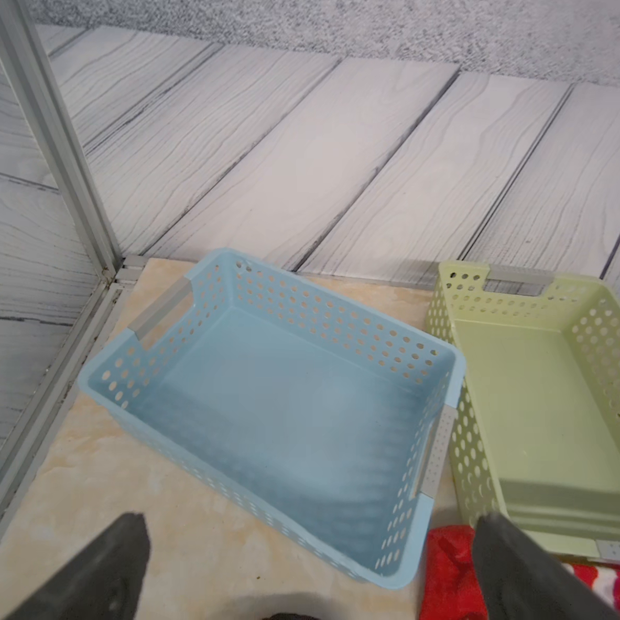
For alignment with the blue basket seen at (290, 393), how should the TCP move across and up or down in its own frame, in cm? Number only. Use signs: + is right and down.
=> (-1.1, 15.2)
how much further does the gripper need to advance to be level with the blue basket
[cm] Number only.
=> 25.2
